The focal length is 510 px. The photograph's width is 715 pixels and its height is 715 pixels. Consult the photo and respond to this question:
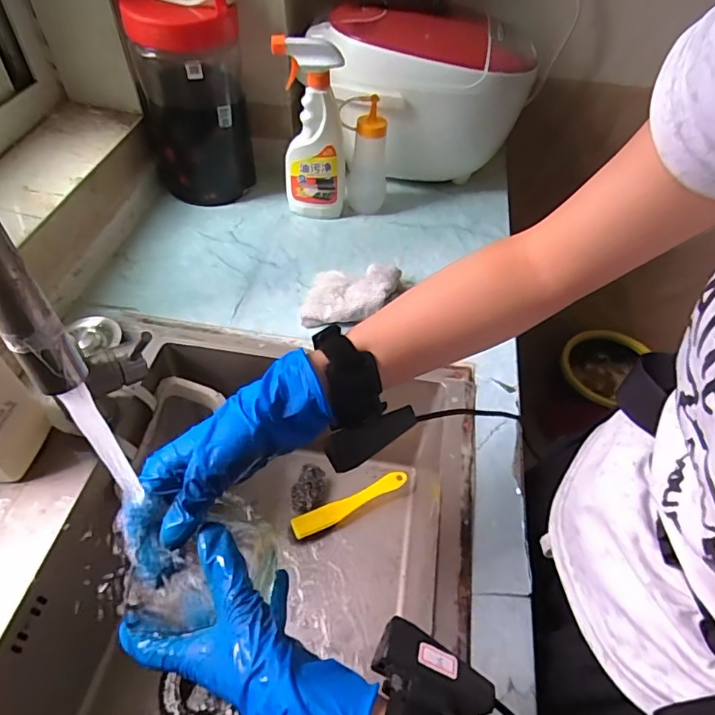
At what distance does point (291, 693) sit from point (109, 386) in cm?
37.9

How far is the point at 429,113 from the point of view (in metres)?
0.788

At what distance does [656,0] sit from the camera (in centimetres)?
91.9

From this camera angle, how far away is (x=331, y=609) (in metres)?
0.632

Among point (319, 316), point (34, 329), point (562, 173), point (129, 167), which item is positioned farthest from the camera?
point (562, 173)

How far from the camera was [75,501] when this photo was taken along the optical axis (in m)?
0.499

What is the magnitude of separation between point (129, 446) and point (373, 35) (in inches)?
26.19

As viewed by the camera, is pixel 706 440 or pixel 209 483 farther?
pixel 209 483

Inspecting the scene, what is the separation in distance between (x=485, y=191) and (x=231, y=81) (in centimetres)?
46.4

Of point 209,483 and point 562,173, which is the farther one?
point 562,173

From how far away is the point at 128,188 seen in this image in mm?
791

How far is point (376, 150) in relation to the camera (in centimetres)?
83.9

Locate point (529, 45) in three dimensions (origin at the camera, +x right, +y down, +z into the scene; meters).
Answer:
(0.283, -0.511, 0.838)

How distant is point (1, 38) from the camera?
0.710 meters

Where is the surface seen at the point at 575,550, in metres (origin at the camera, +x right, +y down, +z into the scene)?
(0.167, 0.147, 0.390)

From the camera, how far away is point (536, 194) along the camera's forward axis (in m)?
1.218

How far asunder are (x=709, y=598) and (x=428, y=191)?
2.467 feet

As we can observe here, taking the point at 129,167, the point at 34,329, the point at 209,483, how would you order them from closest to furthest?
the point at 34,329
the point at 209,483
the point at 129,167

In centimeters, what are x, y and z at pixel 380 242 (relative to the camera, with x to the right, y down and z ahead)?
(3.7, -18.5, 82.2)

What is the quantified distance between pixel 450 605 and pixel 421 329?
25.8cm

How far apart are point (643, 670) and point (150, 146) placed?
2.883 ft

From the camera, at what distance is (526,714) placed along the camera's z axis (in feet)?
1.333

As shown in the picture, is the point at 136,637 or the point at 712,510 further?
the point at 136,637
